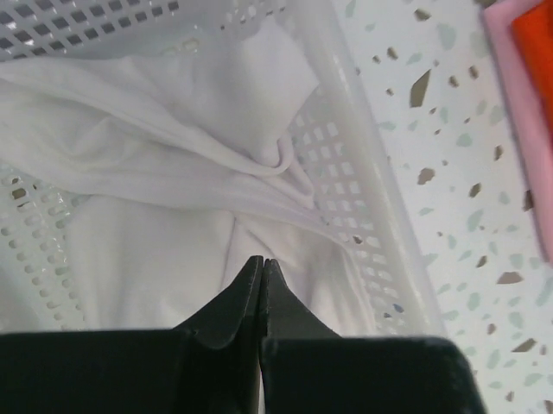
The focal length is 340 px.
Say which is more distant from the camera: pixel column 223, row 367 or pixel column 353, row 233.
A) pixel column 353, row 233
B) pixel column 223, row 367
A)
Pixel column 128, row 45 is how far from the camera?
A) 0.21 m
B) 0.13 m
A)
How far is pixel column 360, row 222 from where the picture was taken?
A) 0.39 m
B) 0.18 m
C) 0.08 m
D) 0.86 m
B)
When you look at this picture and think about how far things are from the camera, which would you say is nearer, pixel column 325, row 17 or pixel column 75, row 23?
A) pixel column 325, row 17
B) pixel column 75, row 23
A)
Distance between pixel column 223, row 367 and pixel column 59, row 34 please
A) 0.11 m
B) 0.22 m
B)
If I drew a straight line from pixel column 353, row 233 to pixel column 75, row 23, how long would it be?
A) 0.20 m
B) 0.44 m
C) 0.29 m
A)
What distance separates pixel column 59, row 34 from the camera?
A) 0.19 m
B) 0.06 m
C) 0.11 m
A)
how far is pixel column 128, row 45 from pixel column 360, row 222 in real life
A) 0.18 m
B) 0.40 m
A)
